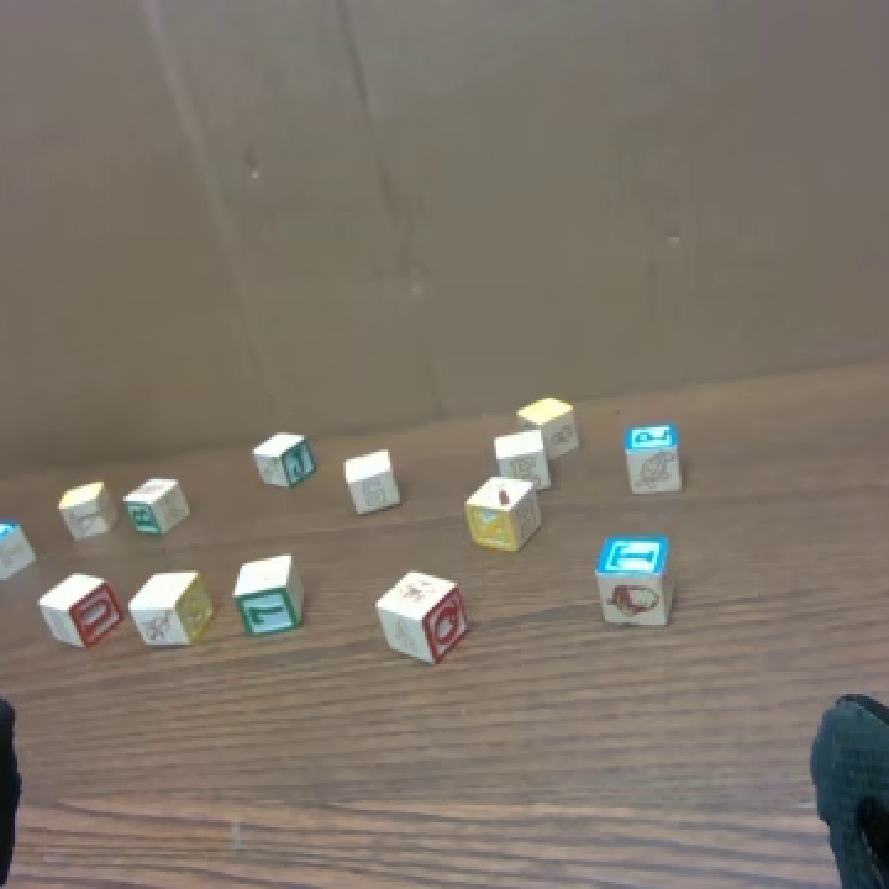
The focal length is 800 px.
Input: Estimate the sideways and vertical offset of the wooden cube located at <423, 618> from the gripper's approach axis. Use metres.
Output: 0.007 to the left; 0.163 down
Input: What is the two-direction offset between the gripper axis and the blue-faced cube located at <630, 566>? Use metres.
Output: 0.090 to the right; 0.138 down
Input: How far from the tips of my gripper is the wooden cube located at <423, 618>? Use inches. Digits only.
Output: 11.4
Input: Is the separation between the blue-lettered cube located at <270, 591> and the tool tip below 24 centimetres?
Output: No
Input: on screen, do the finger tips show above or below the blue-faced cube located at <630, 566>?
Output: Below
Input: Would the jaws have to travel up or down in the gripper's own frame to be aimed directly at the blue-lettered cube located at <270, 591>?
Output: down
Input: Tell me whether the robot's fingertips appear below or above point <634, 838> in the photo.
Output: Above
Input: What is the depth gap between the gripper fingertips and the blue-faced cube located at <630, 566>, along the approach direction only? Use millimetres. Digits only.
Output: 246
